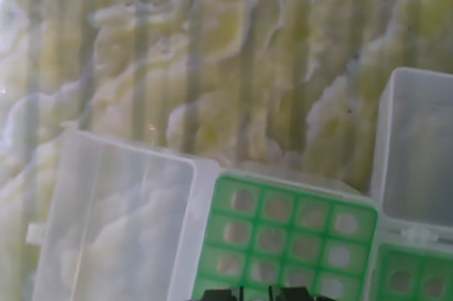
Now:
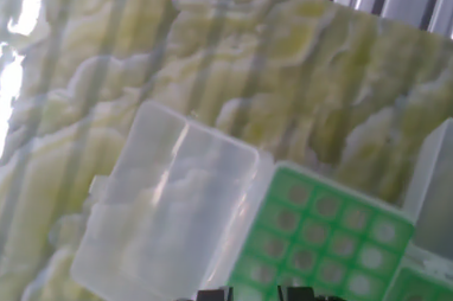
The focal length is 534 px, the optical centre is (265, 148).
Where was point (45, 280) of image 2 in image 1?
out of view
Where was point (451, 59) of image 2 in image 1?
[394, 8]
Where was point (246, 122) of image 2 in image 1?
[196, 128]
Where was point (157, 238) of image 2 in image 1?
[134, 271]
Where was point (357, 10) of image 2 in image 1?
out of view
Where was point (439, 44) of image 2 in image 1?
out of view
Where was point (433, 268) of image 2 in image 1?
[413, 237]
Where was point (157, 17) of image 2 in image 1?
[76, 40]
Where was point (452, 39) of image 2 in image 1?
out of view
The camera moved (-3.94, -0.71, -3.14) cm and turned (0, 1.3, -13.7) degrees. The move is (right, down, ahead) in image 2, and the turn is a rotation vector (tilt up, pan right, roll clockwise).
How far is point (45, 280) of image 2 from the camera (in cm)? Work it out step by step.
Match in image 1: out of view, so can't triangulate
Depth ~ 43.8 cm
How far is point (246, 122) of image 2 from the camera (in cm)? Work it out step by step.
Match in image 1: (196, 128)
Lens distortion: small
Corrected for the turn = (196, 128) rotated by (0, -1.3, 13.7) degrees = (190, 111)
Shift in x = 190 - 246 = -56 px
Pixels from centre = 190 - 265 = -75 px
Depth = (focal length * move right - pixels from centre * move ahead) / shift = (534 * (-3.94) - (-75) * (-3.14)) / (-56) = (-2103.96 - 235.5) / (-56) = -2339.46 / (-56) = 41.8 cm
